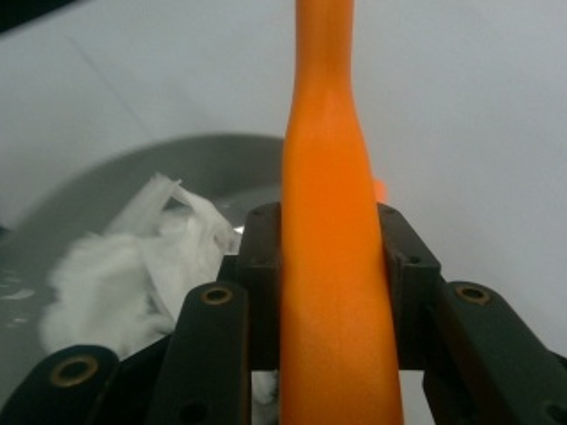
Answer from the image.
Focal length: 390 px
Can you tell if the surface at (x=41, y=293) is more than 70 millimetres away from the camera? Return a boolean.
true
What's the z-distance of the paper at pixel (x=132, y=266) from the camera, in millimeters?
162
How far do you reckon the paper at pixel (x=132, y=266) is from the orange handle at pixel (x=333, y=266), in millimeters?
110
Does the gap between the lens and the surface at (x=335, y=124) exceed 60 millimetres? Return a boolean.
true
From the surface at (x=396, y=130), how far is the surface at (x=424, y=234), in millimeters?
65
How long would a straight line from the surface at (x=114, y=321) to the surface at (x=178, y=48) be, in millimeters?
201
